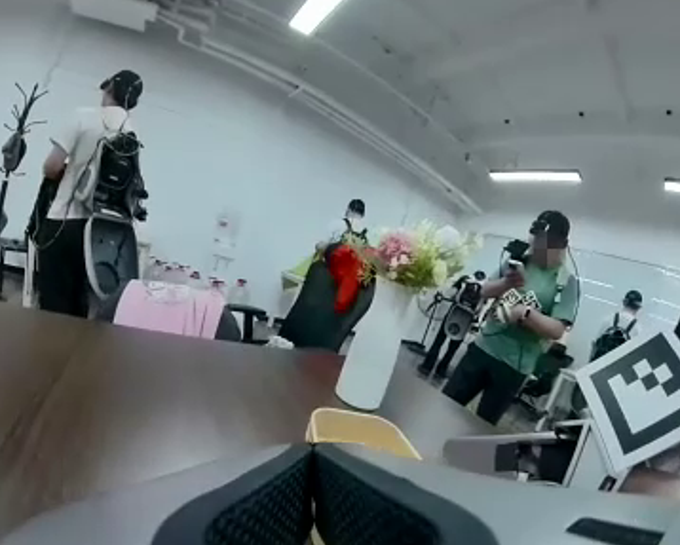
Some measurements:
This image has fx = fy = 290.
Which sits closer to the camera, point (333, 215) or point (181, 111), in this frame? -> Point (181, 111) is closer to the camera.
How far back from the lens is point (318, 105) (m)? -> Maybe 3.11 m.
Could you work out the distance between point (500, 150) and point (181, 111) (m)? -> ~4.58 m
